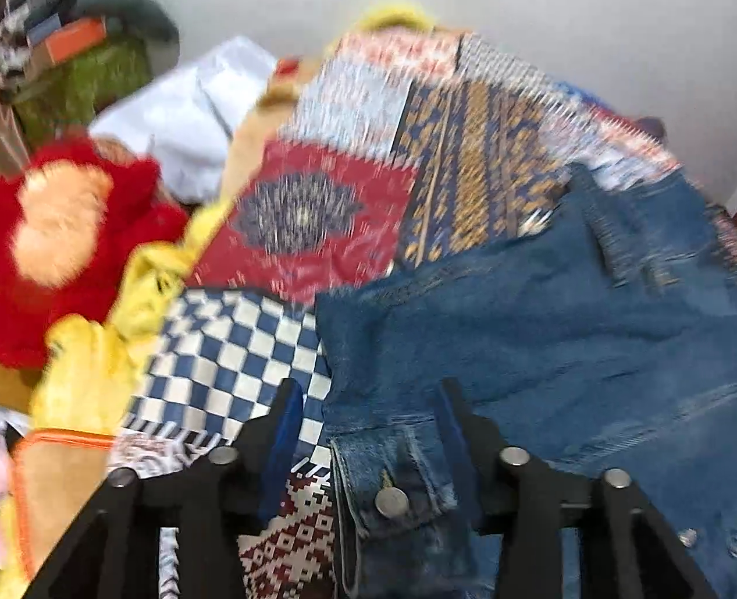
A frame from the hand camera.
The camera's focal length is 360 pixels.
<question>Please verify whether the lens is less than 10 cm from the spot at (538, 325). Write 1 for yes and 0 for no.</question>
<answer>0</answer>
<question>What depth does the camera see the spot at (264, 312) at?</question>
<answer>22.3 cm.</answer>
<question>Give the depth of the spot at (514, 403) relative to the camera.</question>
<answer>19.0 cm.</answer>
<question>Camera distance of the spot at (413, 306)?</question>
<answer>23.2 cm.</answer>
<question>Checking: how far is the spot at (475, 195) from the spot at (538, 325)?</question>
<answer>13.7 cm.</answer>
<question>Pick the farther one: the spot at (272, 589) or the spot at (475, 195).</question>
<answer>The spot at (475, 195).</answer>
